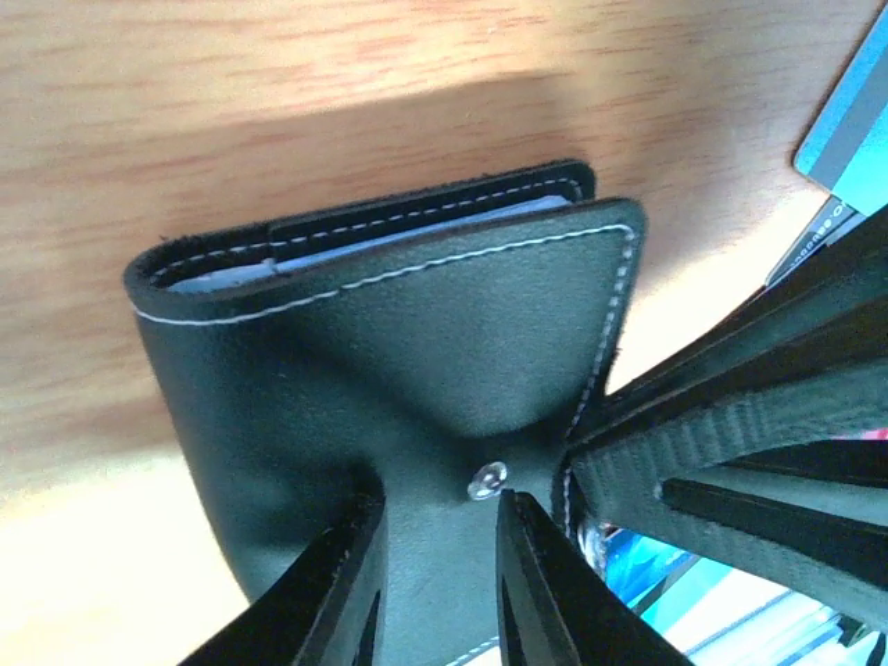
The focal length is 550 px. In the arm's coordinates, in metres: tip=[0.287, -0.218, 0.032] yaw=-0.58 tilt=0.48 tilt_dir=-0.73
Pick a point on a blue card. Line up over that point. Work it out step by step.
Blue card: at (842, 153)
Going straight down, the gripper lands at: (435, 509)
Gap right in the picture ~ 0.114 m
Gap up in the picture ~ 0.050 m
Picture right, in the arm's axes = (cos(yaw), sin(yaw)) = (cos(-0.58), sin(-0.58)) = (0.836, -0.548)
Picture up, in the arm's axes = (-sin(yaw), cos(yaw)) = (0.548, 0.836)
Move = gap right * picture right + gap up * picture up = 0.114 * (0.836, -0.548) + 0.050 * (0.548, 0.836) = (0.123, -0.021) m
Goal = tip + move = (0.287, -0.218) + (0.123, -0.021) = (0.410, -0.239) m
Distance to move = sqrt(0.123**2 + (-0.021)**2) = 0.125 m
Lined up before moving (within 0.02 m)? 0.125 >= 0.02, so no
